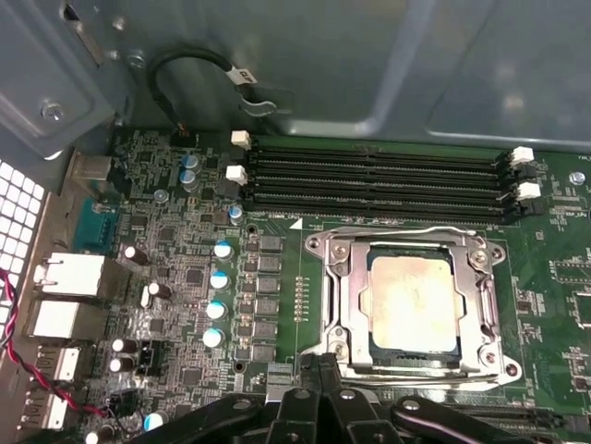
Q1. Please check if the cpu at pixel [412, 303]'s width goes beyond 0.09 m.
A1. No.

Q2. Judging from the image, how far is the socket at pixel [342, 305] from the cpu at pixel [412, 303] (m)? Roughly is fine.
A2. 0.03 m.

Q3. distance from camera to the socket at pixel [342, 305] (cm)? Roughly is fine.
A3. 17 cm.

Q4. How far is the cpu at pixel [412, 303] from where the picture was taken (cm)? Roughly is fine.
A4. 17 cm.

